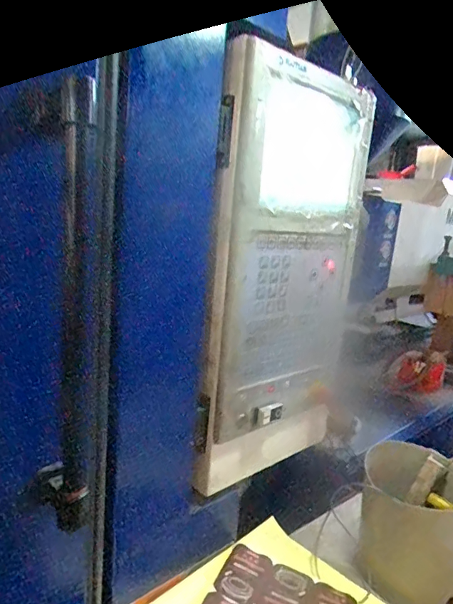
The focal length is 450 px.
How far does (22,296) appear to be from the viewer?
37.2 cm

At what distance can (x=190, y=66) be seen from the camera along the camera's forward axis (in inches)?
25.19

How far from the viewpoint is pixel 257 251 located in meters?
0.72

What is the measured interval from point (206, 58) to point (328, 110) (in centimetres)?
26.9

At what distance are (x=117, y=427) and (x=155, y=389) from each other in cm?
7.3

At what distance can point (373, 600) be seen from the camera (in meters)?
0.77

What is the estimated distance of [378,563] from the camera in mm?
779

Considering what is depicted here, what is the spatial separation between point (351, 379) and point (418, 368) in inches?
12.49

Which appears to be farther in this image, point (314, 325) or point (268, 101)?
point (314, 325)

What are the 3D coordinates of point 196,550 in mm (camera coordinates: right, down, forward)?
(-51, 419, 754)

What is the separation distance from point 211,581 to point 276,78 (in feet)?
2.68

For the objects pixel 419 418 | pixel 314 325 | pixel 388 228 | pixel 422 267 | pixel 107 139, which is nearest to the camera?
pixel 107 139

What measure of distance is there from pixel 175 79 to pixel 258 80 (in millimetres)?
133

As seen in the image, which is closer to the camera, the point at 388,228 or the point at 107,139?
the point at 107,139

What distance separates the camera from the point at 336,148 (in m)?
0.86

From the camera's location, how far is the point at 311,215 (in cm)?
79.9

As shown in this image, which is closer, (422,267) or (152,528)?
(152,528)

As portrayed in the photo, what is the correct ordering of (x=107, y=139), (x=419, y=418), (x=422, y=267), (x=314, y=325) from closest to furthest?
(x=107, y=139)
(x=314, y=325)
(x=419, y=418)
(x=422, y=267)

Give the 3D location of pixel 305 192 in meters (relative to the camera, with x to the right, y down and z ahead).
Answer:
(0.142, -0.197, 0.807)

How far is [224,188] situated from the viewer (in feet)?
2.30

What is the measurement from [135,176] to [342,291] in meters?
0.51

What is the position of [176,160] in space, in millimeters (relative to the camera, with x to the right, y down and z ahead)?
(-75, -215, 683)

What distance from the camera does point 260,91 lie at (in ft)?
2.24
